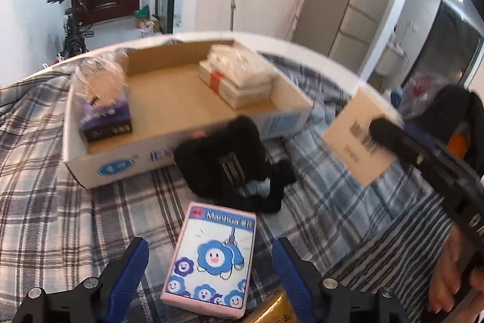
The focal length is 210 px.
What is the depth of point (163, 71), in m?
0.275
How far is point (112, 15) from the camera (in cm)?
253.0
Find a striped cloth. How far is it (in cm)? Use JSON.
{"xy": [33, 198], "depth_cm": 15.4}
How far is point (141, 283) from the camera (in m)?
0.134
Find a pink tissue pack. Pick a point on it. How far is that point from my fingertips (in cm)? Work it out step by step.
Where the fingertips would meet: pixel (210, 239), depth ≈ 13.1 cm
Pink tissue pack: pixel (207, 277), depth ≈ 11.5 cm
Forward = object depth − fingertip depth = 11.5 − 13.1 = -1.6 cm
Right of the fingertips ≈ -0.1 cm
Down from the fingertips ≈ 1.9 cm
Distance = √(forward² + right² + down²) = √((-1.6)² + (-0.1)² + 1.9²) = 2.5 cm
